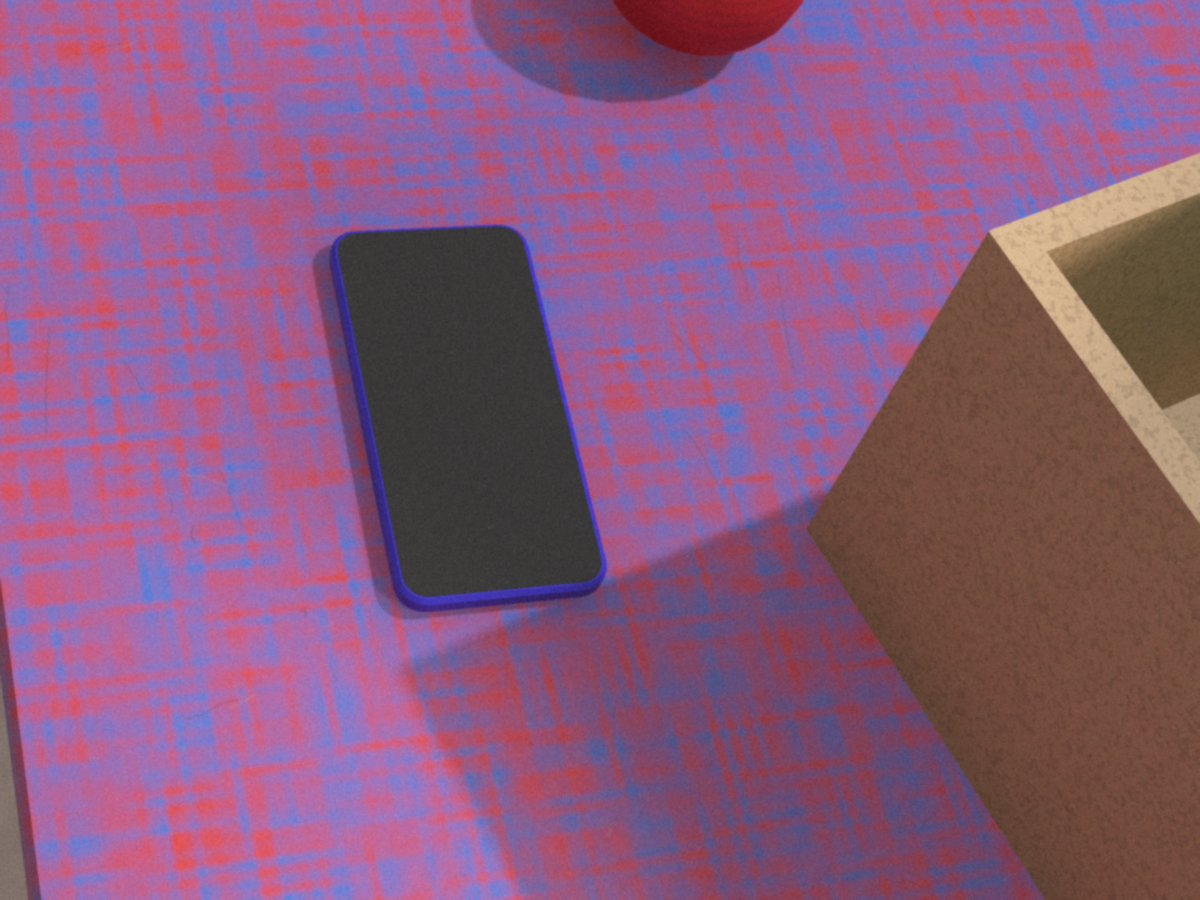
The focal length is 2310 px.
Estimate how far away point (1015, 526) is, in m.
0.673
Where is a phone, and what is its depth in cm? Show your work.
Location: (464, 418)
Endpoints: (363, 434), (564, 394)
Span in the image = √((564 − 363)² + (434 − 394)²) = 205 px
Physical span ≈ 7.0 cm
Depth = focal length × physical span / span in the image = 2310 × 7.0 / 205 = 78.9 cm
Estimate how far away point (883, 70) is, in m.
0.897
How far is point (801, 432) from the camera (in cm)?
79.9
